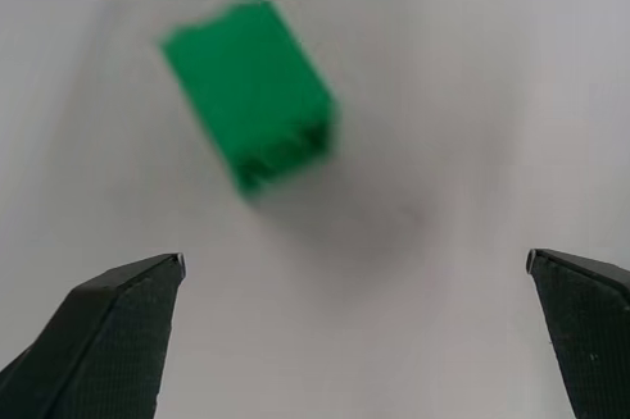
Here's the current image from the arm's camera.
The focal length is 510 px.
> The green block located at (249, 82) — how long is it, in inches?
About 1.9 in
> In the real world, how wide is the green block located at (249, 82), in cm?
About 3.1 cm
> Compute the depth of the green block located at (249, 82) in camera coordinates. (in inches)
About 5.0 in
